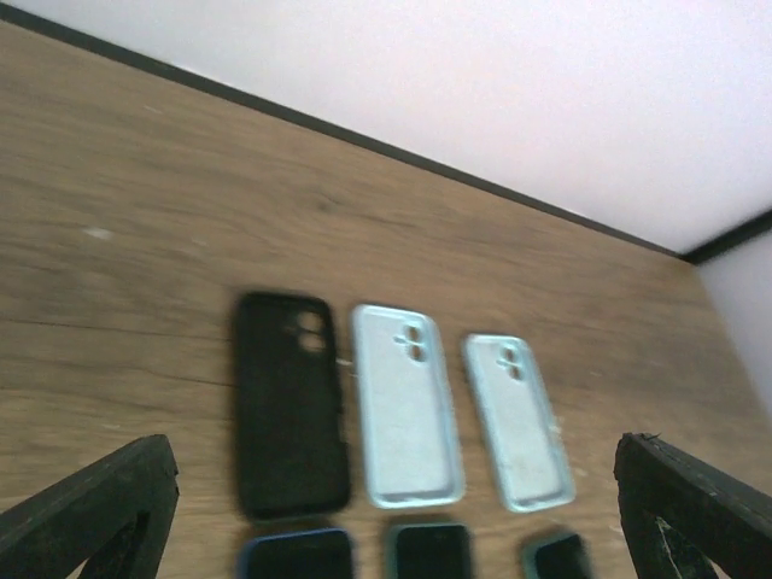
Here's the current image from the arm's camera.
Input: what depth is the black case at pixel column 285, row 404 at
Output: 12.4 inches
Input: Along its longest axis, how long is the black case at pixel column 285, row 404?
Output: 5.9 inches
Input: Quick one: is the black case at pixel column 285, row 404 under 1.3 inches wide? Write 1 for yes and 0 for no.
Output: 0
